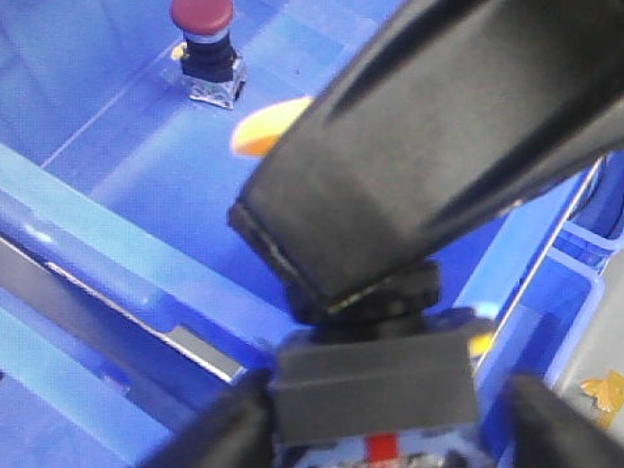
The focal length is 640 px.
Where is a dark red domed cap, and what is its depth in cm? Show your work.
Position in the image: (203, 8)
Endpoints: (170, 11), (233, 11)
Apparent span = 233 − 170 = 63 px
Real span ≈ 3.7 cm
Distance = focal length × real span ÷ apparent span = 640 × 3.7 ÷ 63 = 37.6 cm
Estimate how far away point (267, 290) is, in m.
0.398
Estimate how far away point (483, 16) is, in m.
0.089
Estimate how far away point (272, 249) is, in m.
0.094
